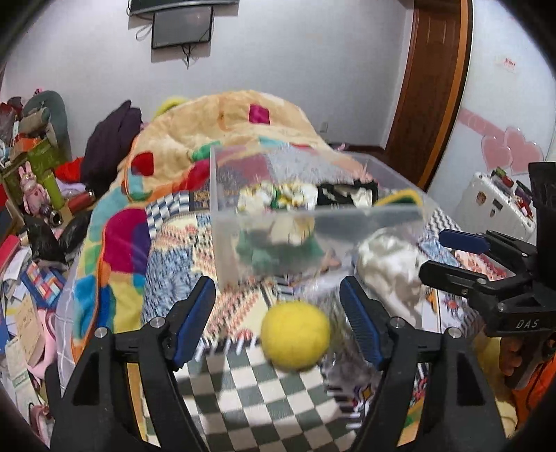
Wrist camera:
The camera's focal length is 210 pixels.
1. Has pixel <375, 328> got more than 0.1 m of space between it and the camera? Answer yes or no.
no
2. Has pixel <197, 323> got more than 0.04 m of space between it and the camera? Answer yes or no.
yes
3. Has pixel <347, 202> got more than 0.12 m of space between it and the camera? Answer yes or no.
yes
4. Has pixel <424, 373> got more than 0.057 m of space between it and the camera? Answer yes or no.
yes
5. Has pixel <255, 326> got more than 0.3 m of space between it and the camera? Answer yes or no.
no
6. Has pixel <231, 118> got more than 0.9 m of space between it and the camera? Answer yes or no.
no
